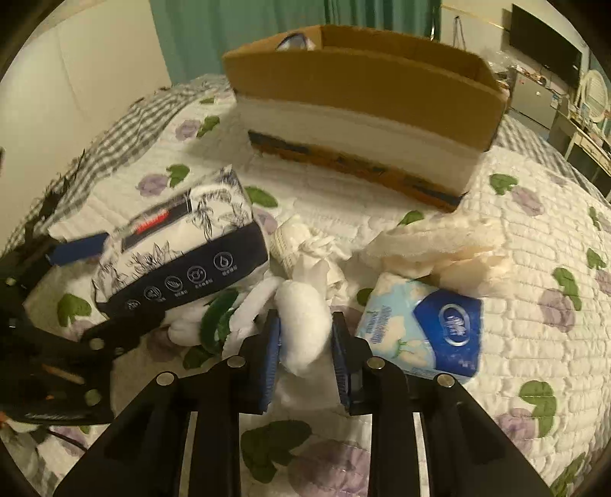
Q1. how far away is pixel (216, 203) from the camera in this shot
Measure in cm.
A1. 11.3

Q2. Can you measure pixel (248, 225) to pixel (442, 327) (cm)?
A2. 11.3

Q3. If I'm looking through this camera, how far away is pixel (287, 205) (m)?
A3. 0.189

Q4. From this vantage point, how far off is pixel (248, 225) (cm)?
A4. 11.0

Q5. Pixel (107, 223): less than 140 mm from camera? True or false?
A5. false

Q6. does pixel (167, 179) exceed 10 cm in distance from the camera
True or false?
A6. true

